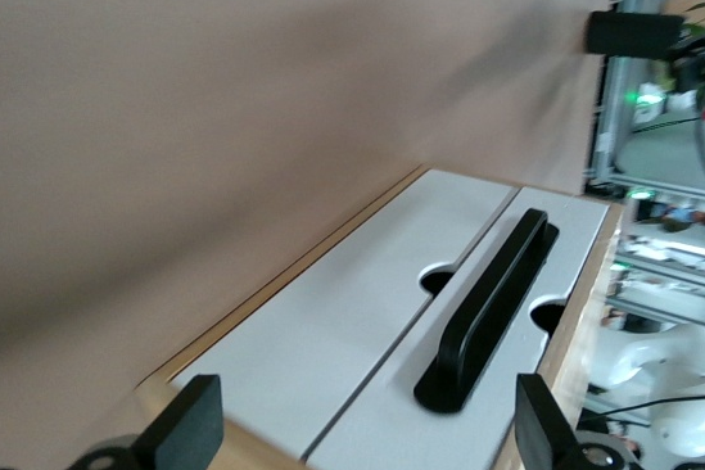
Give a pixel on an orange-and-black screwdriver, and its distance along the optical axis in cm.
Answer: I don't see an orange-and-black screwdriver.
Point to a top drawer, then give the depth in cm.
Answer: (x=411, y=437), 25.6 centimetres
